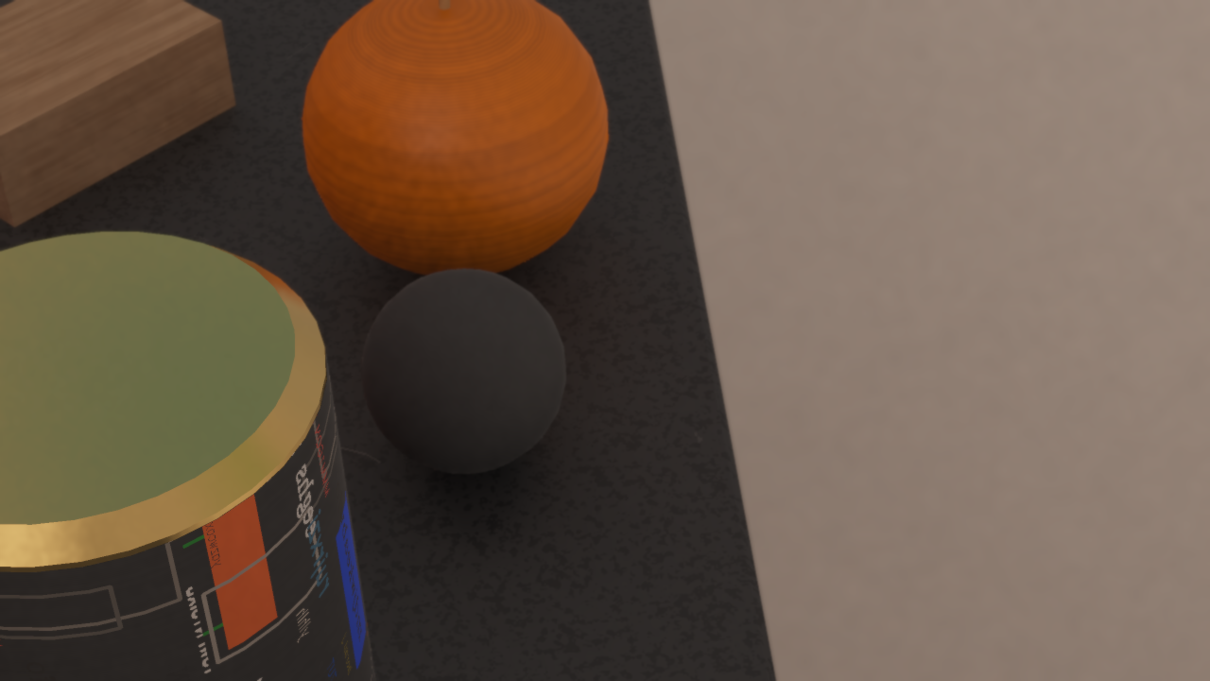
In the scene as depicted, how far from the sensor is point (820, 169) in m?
1.716

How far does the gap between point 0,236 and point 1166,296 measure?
119.7cm

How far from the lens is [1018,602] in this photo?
52.95 inches

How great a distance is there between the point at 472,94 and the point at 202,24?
118 mm

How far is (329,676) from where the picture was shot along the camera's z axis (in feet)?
1.087

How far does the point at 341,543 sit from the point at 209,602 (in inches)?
1.26

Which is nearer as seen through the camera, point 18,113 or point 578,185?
point 578,185

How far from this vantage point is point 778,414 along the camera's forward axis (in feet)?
4.886

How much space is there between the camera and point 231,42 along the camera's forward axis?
0.589 m

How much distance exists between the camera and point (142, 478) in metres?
0.292

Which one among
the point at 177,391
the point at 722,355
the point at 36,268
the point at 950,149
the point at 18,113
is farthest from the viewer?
the point at 950,149

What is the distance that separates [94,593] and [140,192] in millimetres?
260

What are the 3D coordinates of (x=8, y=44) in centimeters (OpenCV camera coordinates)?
(-15.2, -7.5, 54.2)

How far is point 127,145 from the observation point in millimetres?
541

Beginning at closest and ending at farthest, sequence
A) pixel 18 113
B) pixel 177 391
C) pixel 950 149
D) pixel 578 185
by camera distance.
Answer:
pixel 177 391
pixel 578 185
pixel 18 113
pixel 950 149

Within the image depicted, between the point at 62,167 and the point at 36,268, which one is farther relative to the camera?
the point at 62,167

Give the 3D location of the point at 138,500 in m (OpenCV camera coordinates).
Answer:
(-0.063, 0.022, 0.288)

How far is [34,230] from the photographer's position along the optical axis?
1.718 feet

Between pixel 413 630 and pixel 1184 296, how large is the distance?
1.253m

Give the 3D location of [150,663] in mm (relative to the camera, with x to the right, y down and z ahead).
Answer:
(-64, 46, 301)

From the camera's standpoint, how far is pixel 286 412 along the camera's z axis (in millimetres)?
303

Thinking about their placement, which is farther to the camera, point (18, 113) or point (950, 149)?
point (950, 149)

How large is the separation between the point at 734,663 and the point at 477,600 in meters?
0.054
